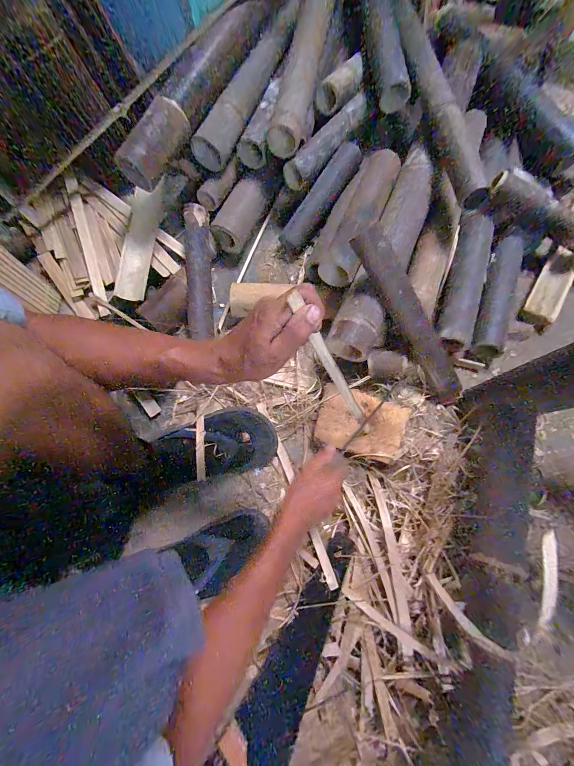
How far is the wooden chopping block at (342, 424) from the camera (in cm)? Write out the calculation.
Opposite edges: (319, 410), (403, 437)
True size ≈ 17.3 cm
Size in pixels = √((403 - 319)² + (437 - 410)²) = 88 px
Focal length ≈ 300 px
Depth = focal length · true size / size in pixels = 300 · 17.3 / 88 = 59.0 cm
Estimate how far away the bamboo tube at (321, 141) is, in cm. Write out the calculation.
Opposite edges: (367, 102), (285, 185)
True size ≈ 25.7 cm
Size in pixels = √((367 - 285)² + (185 - 102)²) = 117 px
Depth = focal length · true size / size in pixels = 300 · 25.7 / 117 = 65.9 cm
